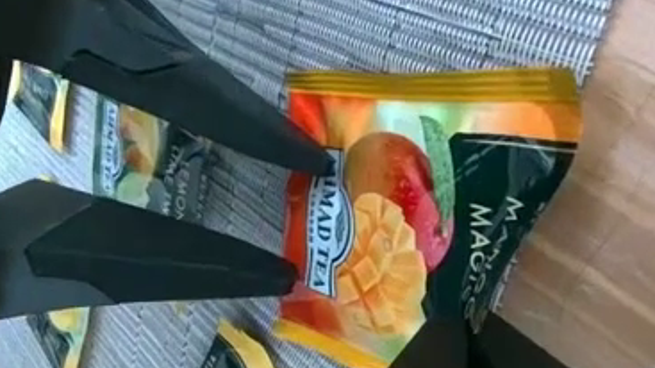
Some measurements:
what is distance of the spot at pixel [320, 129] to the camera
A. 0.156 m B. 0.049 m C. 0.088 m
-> A.
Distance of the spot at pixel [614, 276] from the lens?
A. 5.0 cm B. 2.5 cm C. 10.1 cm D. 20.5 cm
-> C.
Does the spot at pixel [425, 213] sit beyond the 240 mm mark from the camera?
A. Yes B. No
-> B.
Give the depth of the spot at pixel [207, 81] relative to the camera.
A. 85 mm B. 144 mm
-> B.
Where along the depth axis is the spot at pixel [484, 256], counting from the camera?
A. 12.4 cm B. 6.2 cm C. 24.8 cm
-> A.
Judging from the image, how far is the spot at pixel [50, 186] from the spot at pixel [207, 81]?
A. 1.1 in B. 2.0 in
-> B.
